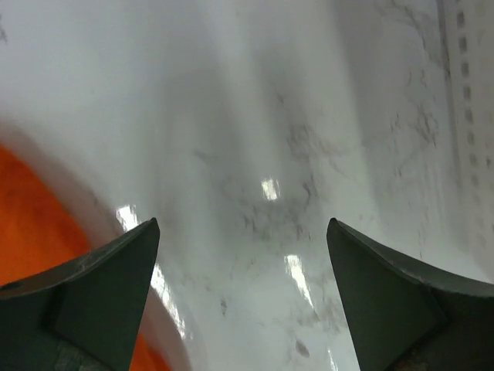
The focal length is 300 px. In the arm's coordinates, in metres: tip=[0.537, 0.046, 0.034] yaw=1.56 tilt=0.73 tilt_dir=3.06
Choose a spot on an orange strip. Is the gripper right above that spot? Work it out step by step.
Orange strip: pixel (32, 223)
Going straight down, the gripper lands at: (240, 221)
Offset right in the image ≈ -0.104 m
Offset up in the image ≈ 0.003 m
Image right, in the arm's axes = (cos(yaw), sin(yaw)) = (cos(1.56), sin(1.56)) = (0.011, 1.000)
Image up, in the arm's axes = (-sin(yaw), cos(yaw)) = (-1.000, 0.011)
Move = offset right × image right + offset up × image up = -0.104 × (0.011, 1.000) + 0.003 × (-1.000, 0.011) = (-0.004, -0.104) m
Goal = tip + move = (0.537, 0.046) + (-0.004, -0.104) = (0.533, -0.058) m
Distance to move = √((-0.004)² + (-0.104)²) = 0.104 m
Lined up (within 0.02 m)? 0.104 ≥ 0.02, so no
